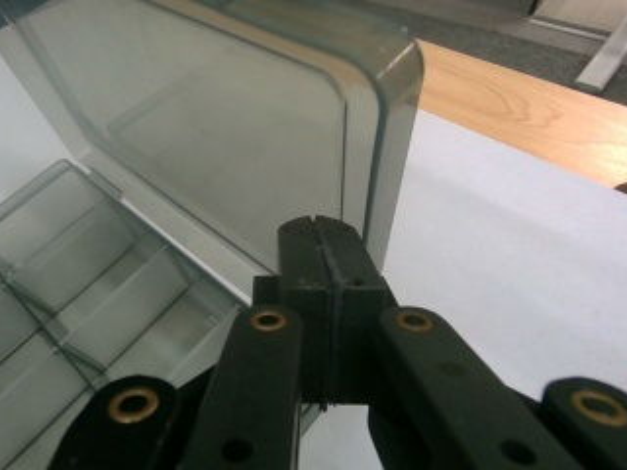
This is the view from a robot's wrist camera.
Looking at this photo, what's the depth of pixel (367,351)?
approximately 8.2 centimetres
Is pixel (65,169) located more distant from the camera compared to pixel (381,300)? Write 1 for yes and 0 for no.
1
What is the distance between the camera and pixel (400,314)?
approximately 7.6 centimetres
I'd like to know how much farther pixel (545,318) is than pixel (324,310) from where the camera is.
approximately 13.5 centimetres
pixel (194,361) further than 9 centimetres from cam
Write 1 for yes and 0 for no.
1
What is the Euclidean distance between pixel (65,169) and pixel (400,314)?
approximately 22.7 centimetres
